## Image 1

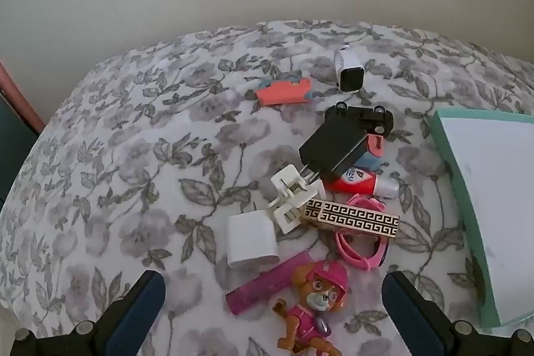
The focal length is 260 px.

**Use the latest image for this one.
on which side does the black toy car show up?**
Right

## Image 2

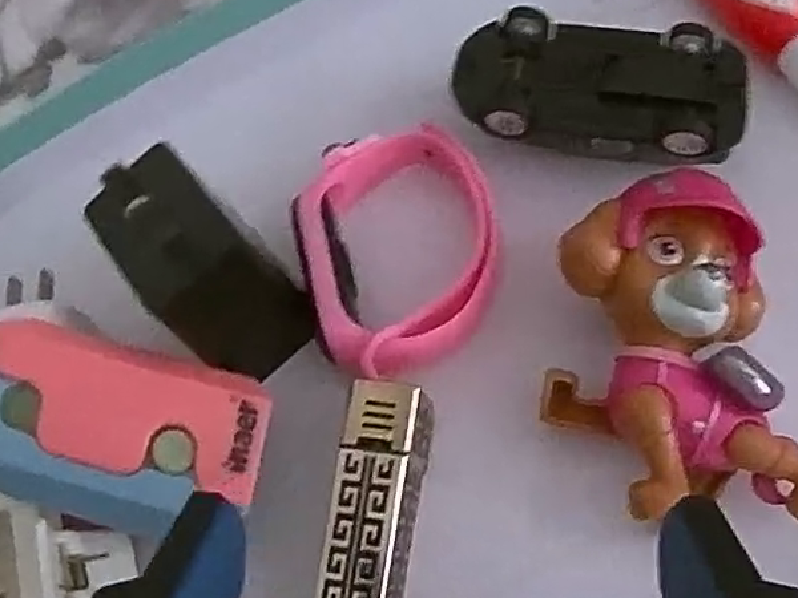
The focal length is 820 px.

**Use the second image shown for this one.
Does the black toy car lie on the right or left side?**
Right

